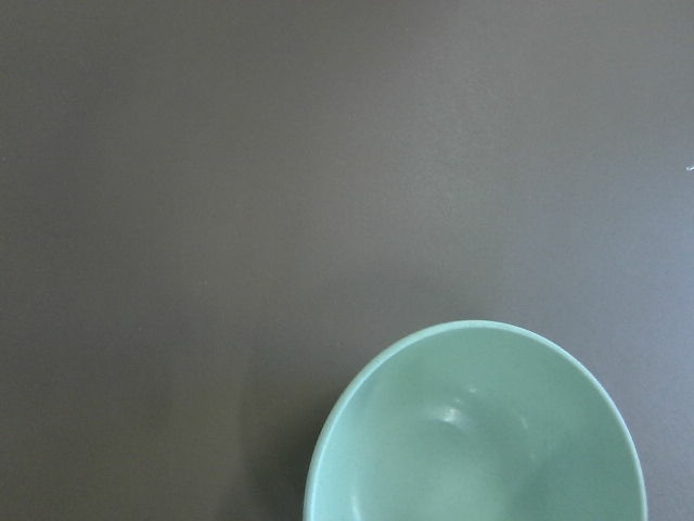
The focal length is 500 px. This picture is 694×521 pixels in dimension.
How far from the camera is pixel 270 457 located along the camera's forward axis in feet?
0.720

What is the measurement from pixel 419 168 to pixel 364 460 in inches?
5.89

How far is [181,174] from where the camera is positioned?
0.785ft

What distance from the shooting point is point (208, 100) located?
0.252 meters

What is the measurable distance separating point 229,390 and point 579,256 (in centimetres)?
20.2

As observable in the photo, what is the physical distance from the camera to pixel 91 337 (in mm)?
213

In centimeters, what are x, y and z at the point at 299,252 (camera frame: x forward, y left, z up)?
(24.4, 2.3, 0.5)

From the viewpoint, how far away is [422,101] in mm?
283

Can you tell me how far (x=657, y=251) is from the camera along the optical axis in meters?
0.298

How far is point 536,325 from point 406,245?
0.082 meters

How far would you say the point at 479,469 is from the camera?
0.767 ft

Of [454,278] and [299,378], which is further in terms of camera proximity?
[454,278]

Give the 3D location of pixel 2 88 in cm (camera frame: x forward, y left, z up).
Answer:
(22.9, 15.7, 8.0)

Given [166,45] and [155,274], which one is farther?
[166,45]

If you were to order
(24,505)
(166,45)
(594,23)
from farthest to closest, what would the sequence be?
1. (594,23)
2. (166,45)
3. (24,505)

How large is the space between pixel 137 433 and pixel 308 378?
7.5cm

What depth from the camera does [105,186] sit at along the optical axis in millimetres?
230

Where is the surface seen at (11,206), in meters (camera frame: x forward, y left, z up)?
(0.218, 0.146, 0.025)

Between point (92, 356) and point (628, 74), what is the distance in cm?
35.1

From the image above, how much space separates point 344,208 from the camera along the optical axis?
25.6cm

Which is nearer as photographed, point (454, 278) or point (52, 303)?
point (52, 303)

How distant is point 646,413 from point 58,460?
28.5cm

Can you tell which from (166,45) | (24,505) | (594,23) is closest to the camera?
(24,505)
